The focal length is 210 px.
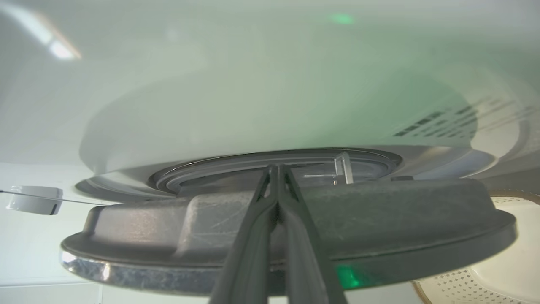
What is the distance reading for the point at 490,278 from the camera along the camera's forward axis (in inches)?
14.58

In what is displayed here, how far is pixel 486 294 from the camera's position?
0.368 m

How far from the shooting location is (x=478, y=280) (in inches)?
15.11

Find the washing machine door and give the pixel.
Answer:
[380, 220]
